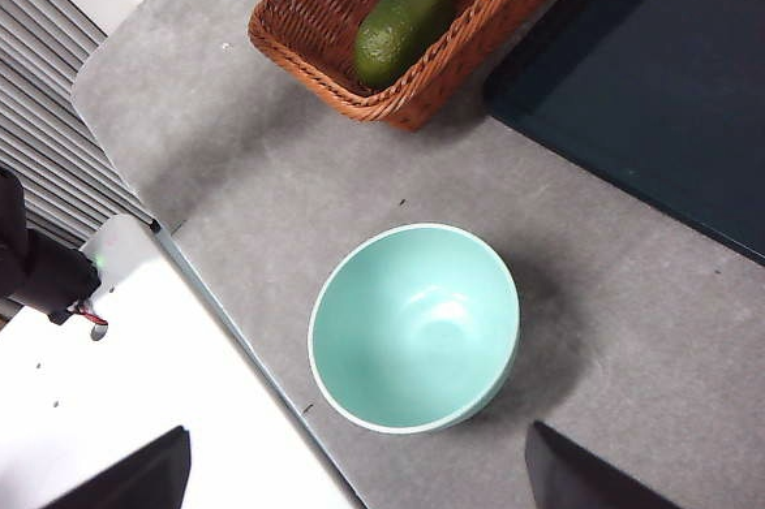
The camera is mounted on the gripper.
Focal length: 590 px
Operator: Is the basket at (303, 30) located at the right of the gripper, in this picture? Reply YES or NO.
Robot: NO
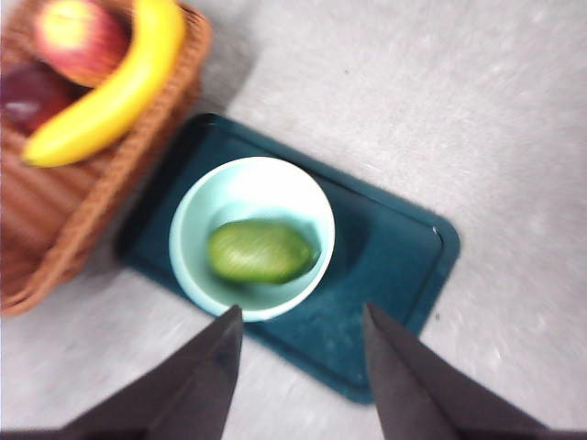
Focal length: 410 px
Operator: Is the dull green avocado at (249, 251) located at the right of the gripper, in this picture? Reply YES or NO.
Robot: NO
